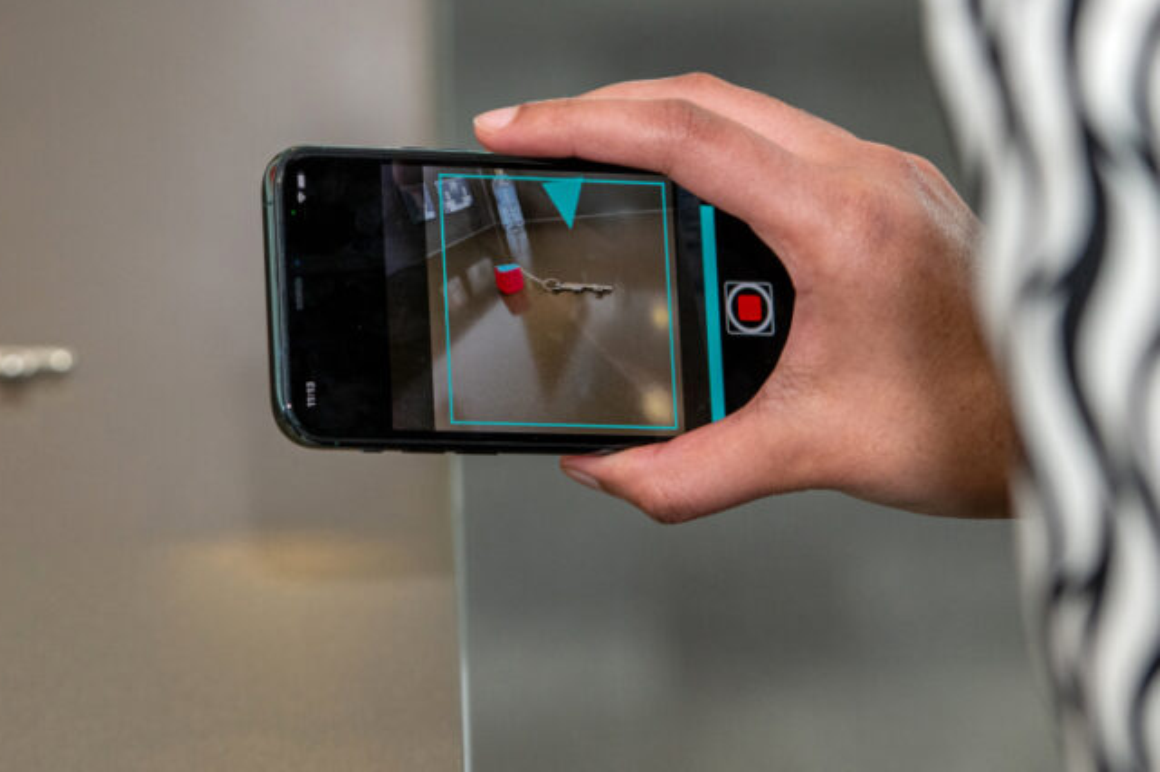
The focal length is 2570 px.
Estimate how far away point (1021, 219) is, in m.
0.41
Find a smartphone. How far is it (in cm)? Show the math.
Location: (509, 304)
Edge pixels: (266, 284), (789, 322)
Apparent span = √((789 − 266)² + (322 − 284)²) = 524 px
Real span ≈ 12.6 cm
Distance = focal length × real span ÷ apparent span = 2570 × 12.6 ÷ 524 = 61.8 cm
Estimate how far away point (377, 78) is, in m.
1.01
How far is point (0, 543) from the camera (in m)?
0.72
